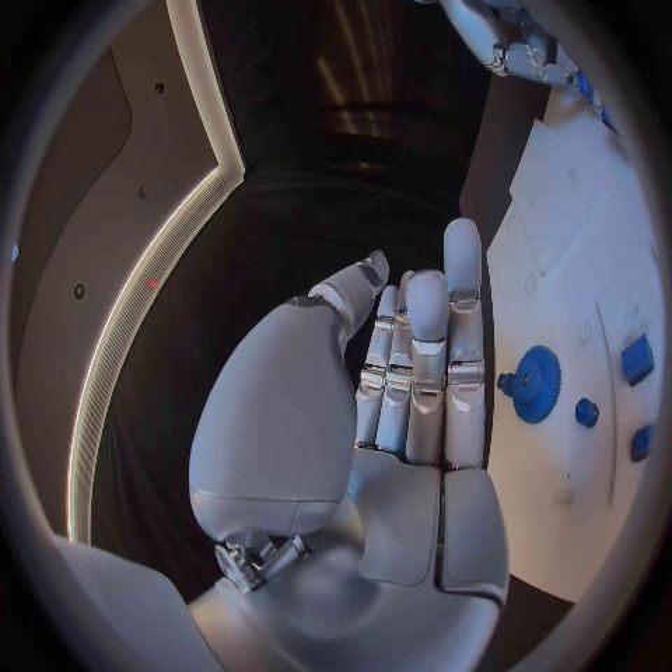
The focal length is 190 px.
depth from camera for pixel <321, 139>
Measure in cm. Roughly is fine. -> 86 cm
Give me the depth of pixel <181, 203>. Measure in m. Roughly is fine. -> 0.81 m
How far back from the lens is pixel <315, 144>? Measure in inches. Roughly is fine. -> 35 in
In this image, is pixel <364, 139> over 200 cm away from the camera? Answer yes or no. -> No
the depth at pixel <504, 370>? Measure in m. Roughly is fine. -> 0.20 m
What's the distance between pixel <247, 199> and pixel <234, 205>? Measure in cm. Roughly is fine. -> 9 cm
